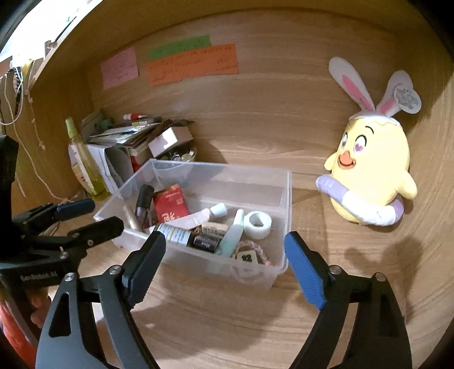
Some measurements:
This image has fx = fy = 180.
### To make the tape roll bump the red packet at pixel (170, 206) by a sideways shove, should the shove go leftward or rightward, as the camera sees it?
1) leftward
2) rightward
1

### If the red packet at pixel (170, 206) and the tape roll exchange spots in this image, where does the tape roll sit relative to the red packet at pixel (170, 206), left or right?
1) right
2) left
2

